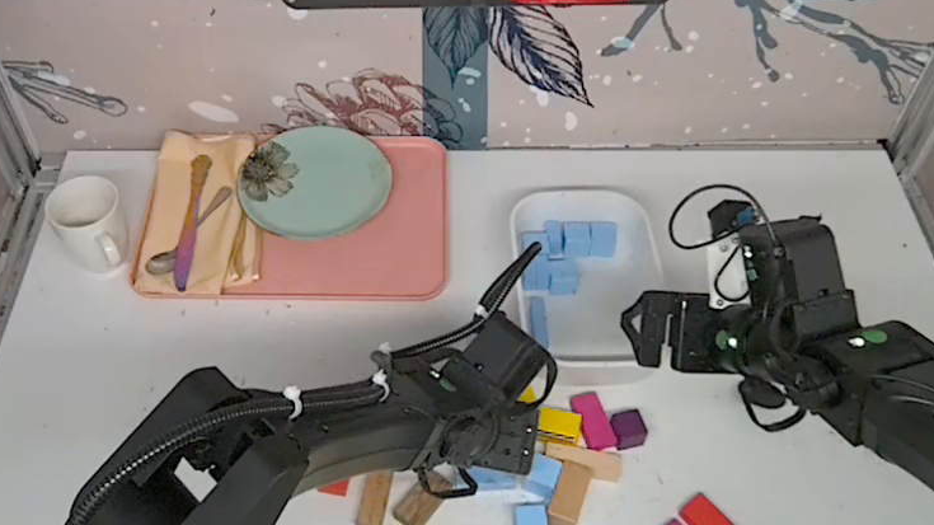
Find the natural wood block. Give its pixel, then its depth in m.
(572, 492), 0.911 m
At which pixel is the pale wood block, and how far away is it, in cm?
(601, 464), 93.6 cm
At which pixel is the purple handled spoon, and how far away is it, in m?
(183, 261), 1.106 m
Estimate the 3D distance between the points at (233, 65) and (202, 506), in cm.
75.1
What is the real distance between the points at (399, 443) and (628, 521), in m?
0.363
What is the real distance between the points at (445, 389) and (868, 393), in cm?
29.6
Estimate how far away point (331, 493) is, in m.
0.931
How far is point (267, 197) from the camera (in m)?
1.164
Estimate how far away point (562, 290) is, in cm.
107.2
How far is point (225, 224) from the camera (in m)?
1.139
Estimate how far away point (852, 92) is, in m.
1.207
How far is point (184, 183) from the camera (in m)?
1.187
